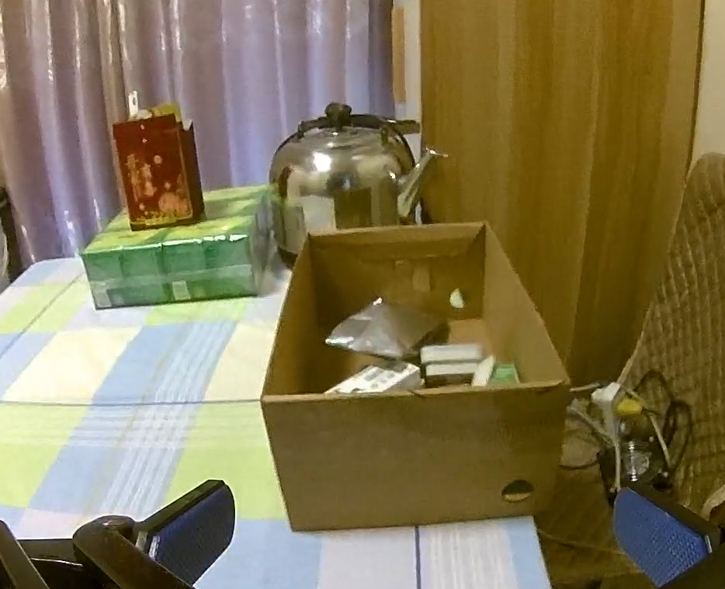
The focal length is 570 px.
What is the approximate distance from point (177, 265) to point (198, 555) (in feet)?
2.376

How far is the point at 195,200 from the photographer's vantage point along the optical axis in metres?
0.831

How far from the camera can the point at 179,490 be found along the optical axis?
1.561ft

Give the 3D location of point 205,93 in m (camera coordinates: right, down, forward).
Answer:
(-0.489, -0.619, 1.670)

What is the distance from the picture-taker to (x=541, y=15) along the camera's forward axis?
82.4 cm

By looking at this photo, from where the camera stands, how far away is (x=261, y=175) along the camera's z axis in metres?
1.779

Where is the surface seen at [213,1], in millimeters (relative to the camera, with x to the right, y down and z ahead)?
(-464, -885, 1553)

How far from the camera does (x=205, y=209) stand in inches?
34.82

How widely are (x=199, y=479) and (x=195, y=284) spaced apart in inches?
14.44

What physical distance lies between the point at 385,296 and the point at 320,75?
115.9cm

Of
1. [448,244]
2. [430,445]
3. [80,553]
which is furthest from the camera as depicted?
[448,244]

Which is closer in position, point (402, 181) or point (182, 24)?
point (402, 181)

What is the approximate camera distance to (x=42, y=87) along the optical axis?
1582mm

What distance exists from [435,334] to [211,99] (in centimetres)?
135.1

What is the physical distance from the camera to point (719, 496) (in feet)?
2.166

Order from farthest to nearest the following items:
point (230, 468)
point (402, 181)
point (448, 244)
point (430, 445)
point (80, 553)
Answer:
point (402, 181)
point (448, 244)
point (230, 468)
point (430, 445)
point (80, 553)

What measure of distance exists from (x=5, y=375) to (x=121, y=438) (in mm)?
265

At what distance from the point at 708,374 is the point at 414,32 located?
2.396 feet

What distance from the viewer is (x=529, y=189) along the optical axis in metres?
0.955

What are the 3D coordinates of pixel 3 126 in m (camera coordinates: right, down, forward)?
(-1.218, -0.587, 1.632)

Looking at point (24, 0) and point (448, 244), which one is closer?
point (448, 244)

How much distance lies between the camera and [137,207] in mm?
806
